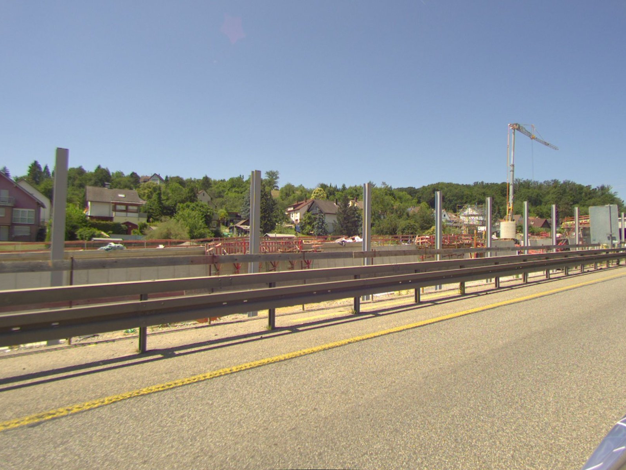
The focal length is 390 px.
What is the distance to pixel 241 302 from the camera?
1359 inches

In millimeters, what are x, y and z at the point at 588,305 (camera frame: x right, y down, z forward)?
(5892, 1441, 8247)

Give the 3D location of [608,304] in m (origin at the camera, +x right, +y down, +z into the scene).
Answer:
(6.34, 1.42, 8.26)

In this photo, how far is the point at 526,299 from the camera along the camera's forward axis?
9.18 metres

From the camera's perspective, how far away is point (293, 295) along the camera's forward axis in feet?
125

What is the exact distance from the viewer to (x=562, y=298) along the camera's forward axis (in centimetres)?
908

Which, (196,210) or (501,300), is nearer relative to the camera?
(501,300)

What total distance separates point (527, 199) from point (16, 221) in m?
71.8

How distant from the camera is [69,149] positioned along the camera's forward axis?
864 cm

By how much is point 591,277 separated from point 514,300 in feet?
23.9

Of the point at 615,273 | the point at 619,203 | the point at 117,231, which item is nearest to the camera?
the point at 615,273

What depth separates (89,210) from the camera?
79.7m

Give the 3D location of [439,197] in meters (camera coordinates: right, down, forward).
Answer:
(5.97, -1.71, 18.30)

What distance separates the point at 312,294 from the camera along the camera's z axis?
3874cm

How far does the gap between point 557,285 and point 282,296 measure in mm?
27782

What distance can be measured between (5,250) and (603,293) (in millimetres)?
32095

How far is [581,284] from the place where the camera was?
38.0ft

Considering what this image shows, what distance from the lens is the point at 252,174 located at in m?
11.9

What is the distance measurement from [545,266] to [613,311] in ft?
18.3

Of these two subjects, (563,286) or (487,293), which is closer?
(487,293)

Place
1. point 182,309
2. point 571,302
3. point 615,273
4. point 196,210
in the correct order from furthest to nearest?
point 196,210 > point 182,309 > point 615,273 > point 571,302

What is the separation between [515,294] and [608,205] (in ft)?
50.6
